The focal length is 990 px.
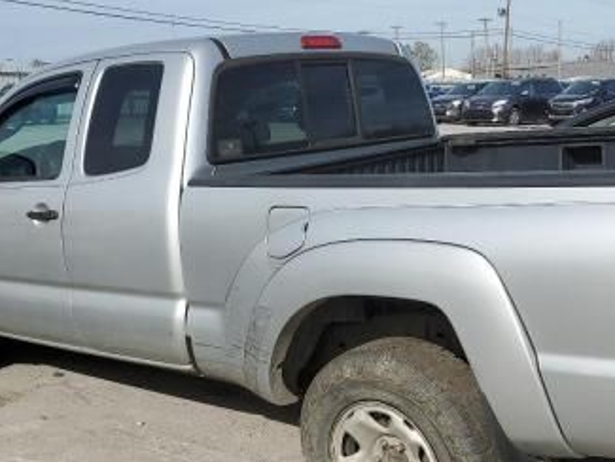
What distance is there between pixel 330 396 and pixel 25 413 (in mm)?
2464

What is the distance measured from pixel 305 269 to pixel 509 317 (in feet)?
2.82

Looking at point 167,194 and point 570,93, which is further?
point 570,93

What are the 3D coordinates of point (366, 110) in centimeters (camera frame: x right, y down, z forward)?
(30, -62, 515)

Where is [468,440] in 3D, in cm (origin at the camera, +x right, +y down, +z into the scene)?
(54, 70, 327)

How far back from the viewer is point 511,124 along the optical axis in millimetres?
34950

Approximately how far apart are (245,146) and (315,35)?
0.84 m

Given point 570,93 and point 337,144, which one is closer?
point 337,144

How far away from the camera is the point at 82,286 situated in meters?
4.77

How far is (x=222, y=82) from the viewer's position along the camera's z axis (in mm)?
4427

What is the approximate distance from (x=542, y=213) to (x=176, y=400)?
311cm

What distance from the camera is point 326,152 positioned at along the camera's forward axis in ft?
15.9

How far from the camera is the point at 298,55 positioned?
482 centimetres

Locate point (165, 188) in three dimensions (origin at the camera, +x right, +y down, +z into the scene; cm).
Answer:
(-60, -18, 427)

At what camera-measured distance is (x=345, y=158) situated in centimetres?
476

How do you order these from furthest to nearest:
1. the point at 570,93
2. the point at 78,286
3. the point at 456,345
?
the point at 570,93
the point at 78,286
the point at 456,345

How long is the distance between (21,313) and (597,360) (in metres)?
3.28

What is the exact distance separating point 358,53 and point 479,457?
2550mm

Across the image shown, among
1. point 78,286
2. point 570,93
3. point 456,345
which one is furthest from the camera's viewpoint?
point 570,93

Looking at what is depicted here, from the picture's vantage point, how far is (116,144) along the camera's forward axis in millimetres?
4613

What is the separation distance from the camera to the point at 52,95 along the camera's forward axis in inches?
201

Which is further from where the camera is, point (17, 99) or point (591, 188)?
point (17, 99)

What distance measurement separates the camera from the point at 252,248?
3.88 m
